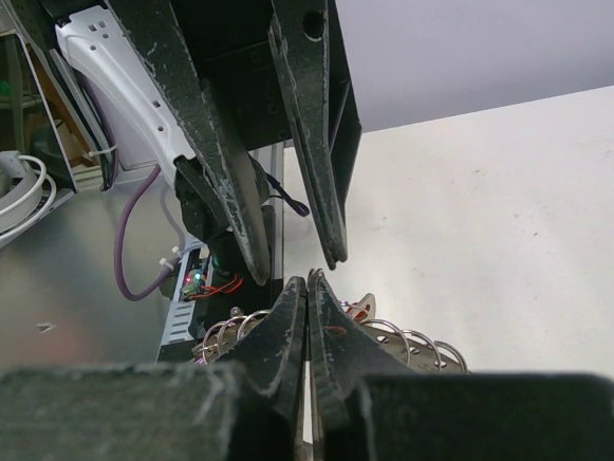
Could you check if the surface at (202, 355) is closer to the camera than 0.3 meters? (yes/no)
No.
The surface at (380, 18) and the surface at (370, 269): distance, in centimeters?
They're about 40.1 centimeters apart.
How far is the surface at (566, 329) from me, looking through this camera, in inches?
Looks like 14.9 inches.
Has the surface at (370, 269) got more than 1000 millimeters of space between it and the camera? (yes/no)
No.
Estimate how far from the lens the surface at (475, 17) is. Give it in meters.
Maybe 0.670 meters.
